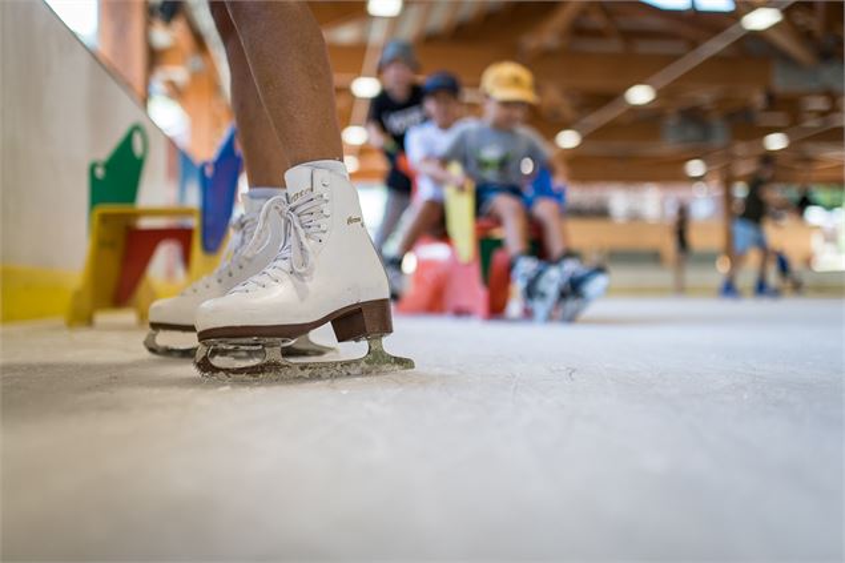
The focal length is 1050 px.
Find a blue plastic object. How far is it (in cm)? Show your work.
Position in the image: (220, 192)
Edges: (209, 252), (233, 125)
Span in pixels = √((233 − 209)² + (252 − 125)²) = 129 px
Real span ≈ 33.2 cm
Distance = focal length × real span / span in pixels = 1050 × 33.2 / 129 = 270.2 cm
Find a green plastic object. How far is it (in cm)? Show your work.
Position in the image: (119, 171)
Edges: (89, 216), (144, 131)
Span in pixels = √((144 − 89)² + (216 − 131)²) = 101 px
Real span ≈ 30.1 cm
Distance = focal length × real span / span in pixels = 1050 × 30.1 / 101 = 312.9 cm
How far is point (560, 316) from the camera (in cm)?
293.6
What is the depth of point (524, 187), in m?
3.27
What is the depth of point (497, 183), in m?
3.16
